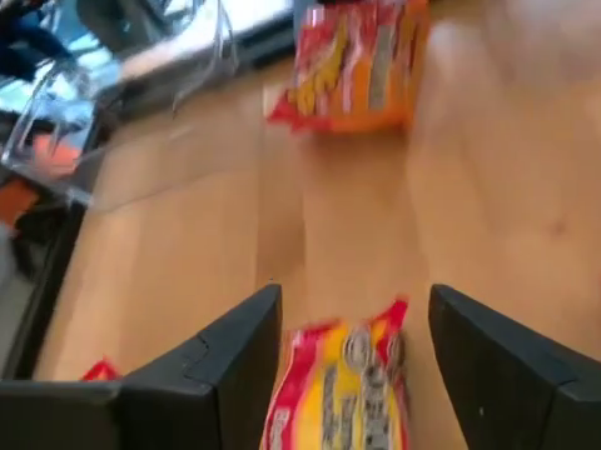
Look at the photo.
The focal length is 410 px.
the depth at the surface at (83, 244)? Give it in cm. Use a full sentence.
From the viewpoint of this photo, the surface at (83, 244) is 47 cm away.
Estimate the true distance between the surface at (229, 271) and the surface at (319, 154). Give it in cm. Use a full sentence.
The 3D distance between the surface at (229, 271) and the surface at (319, 154) comes to 14 cm.
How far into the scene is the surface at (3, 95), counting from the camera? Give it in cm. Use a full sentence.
The surface at (3, 95) lies at roughly 274 cm from the camera.
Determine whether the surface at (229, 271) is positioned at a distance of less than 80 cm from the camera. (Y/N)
Y
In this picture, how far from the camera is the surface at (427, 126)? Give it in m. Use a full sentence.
The surface at (427, 126) lies at roughly 0.36 m from the camera.
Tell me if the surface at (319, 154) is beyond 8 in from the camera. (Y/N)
Y
